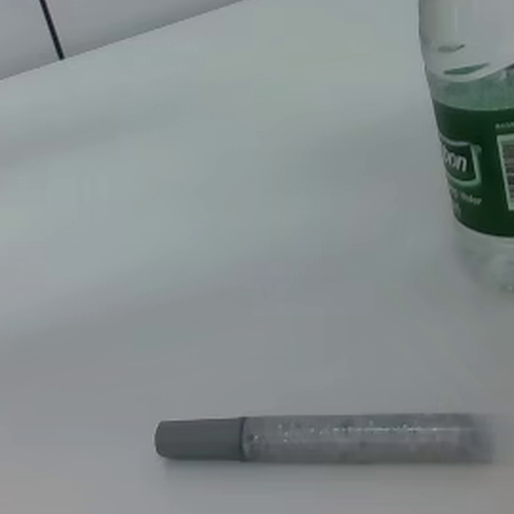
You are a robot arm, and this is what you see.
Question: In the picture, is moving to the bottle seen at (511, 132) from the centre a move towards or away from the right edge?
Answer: towards

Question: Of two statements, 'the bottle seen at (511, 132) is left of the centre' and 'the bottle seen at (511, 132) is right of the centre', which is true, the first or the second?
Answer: the second

